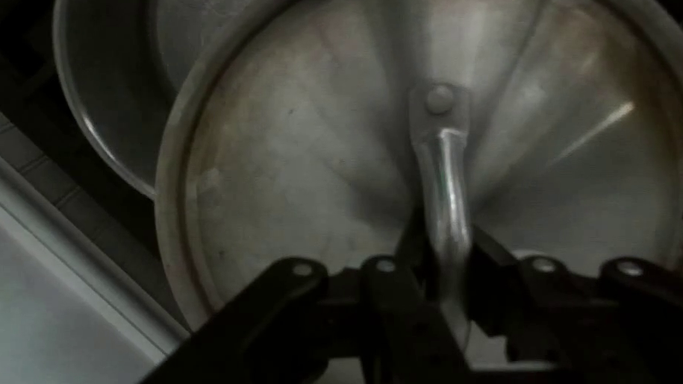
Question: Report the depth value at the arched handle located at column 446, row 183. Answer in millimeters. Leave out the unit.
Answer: 159

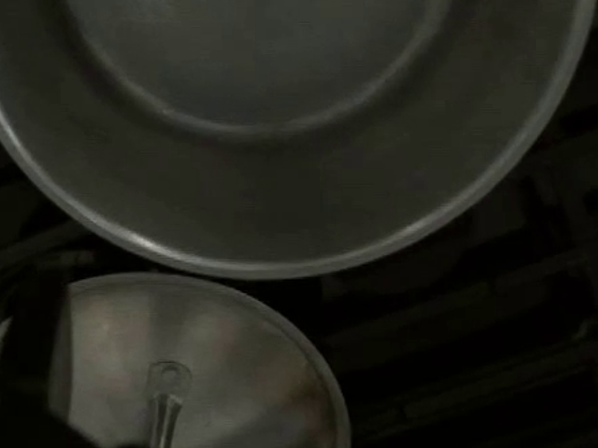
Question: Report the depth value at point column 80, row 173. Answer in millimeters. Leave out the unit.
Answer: 335

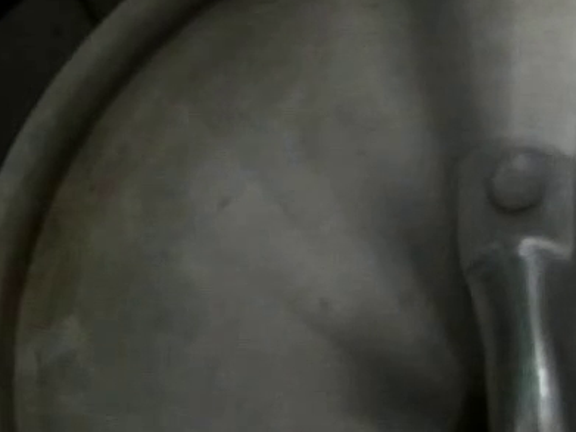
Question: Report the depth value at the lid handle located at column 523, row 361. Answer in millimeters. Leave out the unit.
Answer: 155

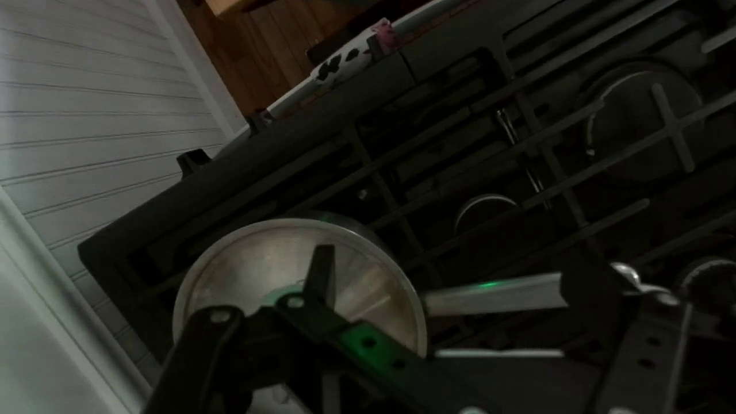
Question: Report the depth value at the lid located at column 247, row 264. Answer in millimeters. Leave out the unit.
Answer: 320

